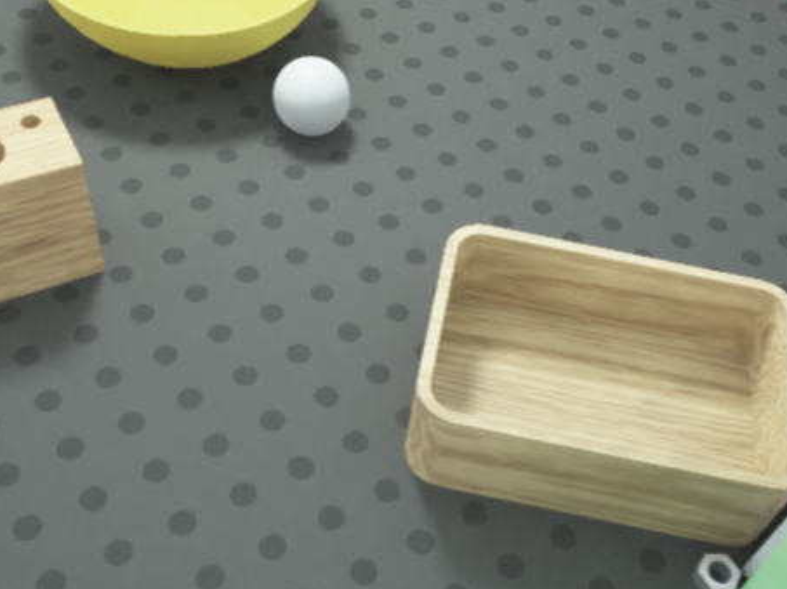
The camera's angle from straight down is 40°.
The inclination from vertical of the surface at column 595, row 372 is 90°.
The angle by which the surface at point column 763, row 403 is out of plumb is 0°.
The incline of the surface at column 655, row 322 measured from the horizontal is 90°.
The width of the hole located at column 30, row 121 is 9 mm.
